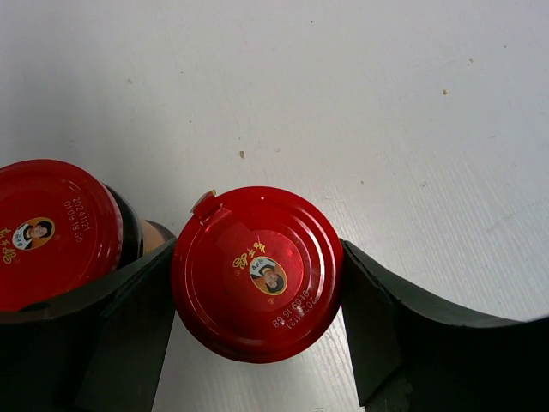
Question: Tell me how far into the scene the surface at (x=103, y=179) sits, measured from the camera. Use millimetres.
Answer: Roughly 268 mm.

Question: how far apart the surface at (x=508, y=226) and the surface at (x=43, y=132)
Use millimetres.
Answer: It's about 391 mm.

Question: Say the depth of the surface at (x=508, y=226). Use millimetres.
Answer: It's about 272 mm away.

